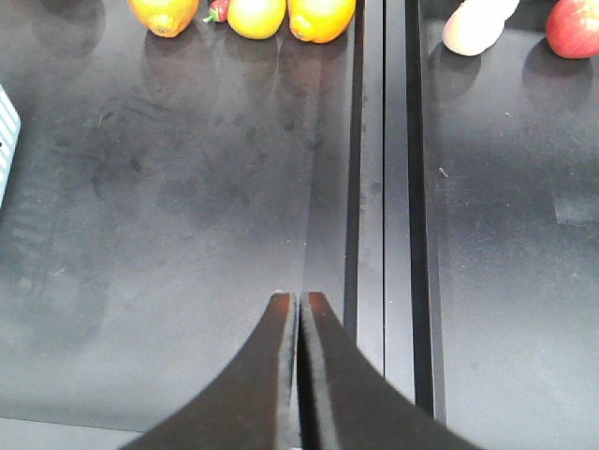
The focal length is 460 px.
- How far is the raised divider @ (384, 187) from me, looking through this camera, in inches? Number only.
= 20.8
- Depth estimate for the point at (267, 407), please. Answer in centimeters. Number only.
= 6.9
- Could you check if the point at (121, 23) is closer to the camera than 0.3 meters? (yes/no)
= no
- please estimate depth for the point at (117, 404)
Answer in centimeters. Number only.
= 42.2
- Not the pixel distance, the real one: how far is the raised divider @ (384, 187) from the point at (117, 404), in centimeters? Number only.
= 34.4
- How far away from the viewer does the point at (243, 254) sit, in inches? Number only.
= 19.6
